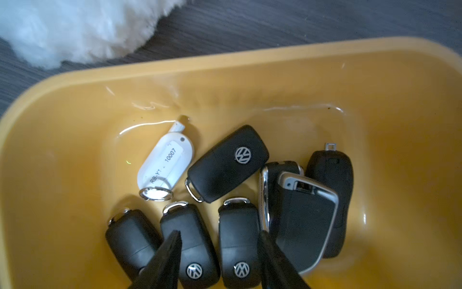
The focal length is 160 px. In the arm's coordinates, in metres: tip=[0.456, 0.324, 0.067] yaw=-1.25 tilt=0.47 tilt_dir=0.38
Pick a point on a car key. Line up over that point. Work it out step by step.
Car key: at (238, 240)
Going straight down, the gripper lands at: (226, 218)
Gap right in the image ≈ 0.010 m
Gap up in the image ≈ -0.015 m
Image right, in the arm's axes = (cos(yaw), sin(yaw)) = (cos(-1.25), sin(-1.25)) = (0.315, -0.949)
Image up, in the arm's axes = (-sin(yaw), cos(yaw)) = (0.949, 0.315)
Move = gap right * image right + gap up * image up = 0.010 * (0.315, -0.949) + (-0.015) * (0.949, 0.315) = (-0.011, -0.014) m
New position = tip + move = (0.456, 0.324) + (-0.011, -0.014) = (0.445, 0.310) m
Length of the move = sqrt((-0.011)^2 + (-0.014)^2) = 0.018 m
Lined up to begin with (within 0.02 m)? 0.018 < 0.02, so yes
